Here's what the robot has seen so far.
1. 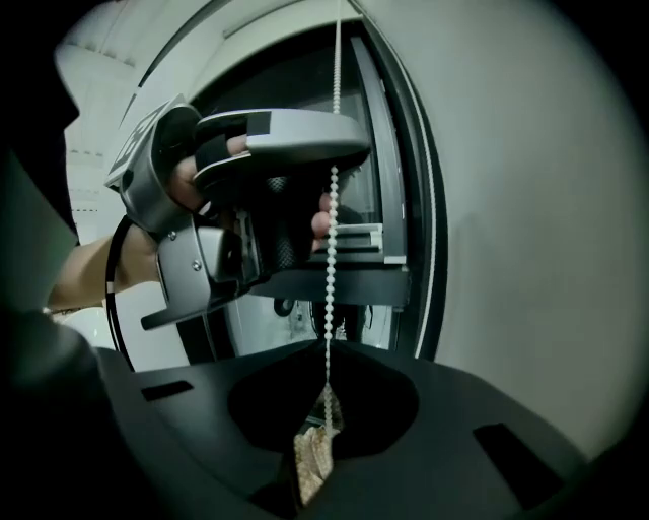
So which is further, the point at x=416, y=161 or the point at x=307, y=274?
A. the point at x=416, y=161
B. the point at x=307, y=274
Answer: B. the point at x=307, y=274
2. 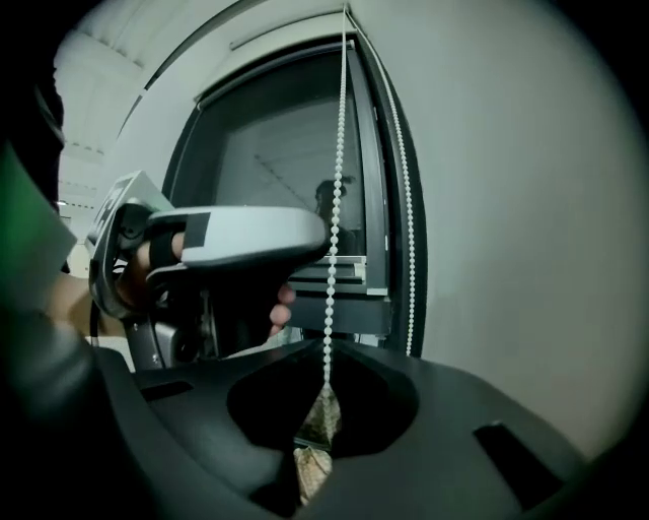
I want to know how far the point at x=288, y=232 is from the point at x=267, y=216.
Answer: 1.7cm
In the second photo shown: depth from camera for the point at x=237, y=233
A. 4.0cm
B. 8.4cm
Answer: B. 8.4cm
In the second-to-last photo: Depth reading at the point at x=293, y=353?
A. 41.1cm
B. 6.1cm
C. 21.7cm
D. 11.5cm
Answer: B. 6.1cm
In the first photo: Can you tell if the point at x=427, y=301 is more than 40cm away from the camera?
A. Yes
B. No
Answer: B. No
